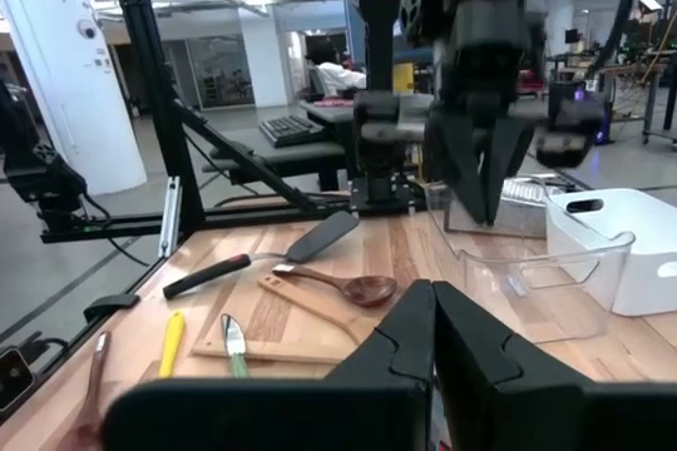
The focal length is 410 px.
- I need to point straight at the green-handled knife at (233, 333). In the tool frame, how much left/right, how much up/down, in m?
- Move 0.192 m to the left and 0.216 m down.
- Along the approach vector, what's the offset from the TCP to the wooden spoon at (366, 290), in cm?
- Close to 35.0 cm.
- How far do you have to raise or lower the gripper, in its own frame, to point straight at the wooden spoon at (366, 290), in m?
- The gripper's vertical error to the wooden spoon at (366, 290), expressed in its own frame, is 0.194 m down.
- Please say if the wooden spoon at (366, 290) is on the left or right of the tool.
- Hmm, left.
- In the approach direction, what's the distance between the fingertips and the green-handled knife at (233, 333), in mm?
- 288 mm or so.
